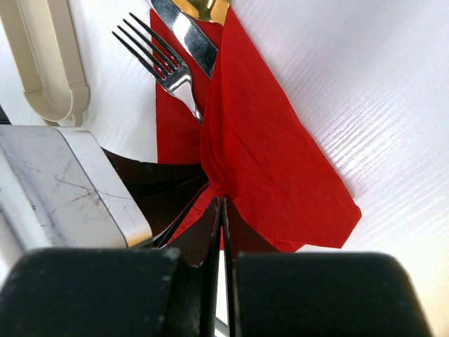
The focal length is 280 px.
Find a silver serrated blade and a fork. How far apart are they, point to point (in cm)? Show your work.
Silver serrated blade: at (187, 31), depth ≈ 19.0 cm
Fork: at (173, 75), depth ≈ 20.5 cm
Gap across the image ≈ 2.8 cm
Depth gap = 20.5 − 19.0 = 1.5 cm
Straight-line distance = √(gap across the image² + depth gap²) = √(2.8² + 1.5²) = 3.2 cm
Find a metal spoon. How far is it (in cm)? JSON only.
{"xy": [209, 10], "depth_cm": 18.1}
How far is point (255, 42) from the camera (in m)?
0.184
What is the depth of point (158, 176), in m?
0.165
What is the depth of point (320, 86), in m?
0.185
